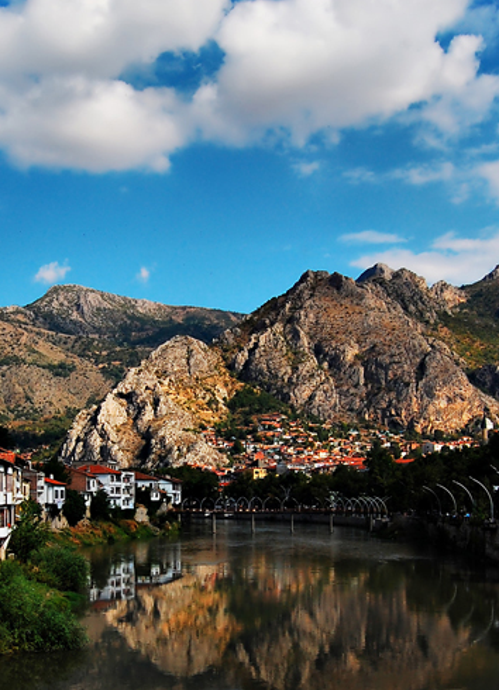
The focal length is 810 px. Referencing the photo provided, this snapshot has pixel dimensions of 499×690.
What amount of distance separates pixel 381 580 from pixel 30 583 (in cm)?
3080

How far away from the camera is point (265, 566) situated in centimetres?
6945

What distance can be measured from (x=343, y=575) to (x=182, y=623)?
26679 millimetres

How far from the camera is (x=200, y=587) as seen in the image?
53316 mm

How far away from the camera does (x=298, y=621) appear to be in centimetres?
4025

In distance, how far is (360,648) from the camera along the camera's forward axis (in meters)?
33.7

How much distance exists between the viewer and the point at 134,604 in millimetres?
44681

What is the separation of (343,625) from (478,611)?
9372mm

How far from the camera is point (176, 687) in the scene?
2657cm

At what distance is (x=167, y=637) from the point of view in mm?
35443

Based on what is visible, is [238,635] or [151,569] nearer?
[238,635]

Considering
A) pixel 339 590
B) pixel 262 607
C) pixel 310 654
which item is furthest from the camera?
pixel 339 590

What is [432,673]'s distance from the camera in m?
29.2

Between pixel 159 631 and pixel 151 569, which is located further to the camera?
pixel 151 569

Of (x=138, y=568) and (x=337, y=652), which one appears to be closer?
(x=337, y=652)

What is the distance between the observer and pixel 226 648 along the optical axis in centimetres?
3330

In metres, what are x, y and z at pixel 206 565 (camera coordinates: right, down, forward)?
(-3.73, 19.22, 69.05)

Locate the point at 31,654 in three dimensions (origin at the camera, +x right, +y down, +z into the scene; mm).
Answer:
(-8332, 11878, 29817)

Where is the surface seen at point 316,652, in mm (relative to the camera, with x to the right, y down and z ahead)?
(2758, 12715, 32770)

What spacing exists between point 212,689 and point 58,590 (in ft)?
62.9

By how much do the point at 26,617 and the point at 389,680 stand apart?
13.9 metres

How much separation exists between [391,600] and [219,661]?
2081cm

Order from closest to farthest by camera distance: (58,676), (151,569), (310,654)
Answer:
(58,676)
(310,654)
(151,569)
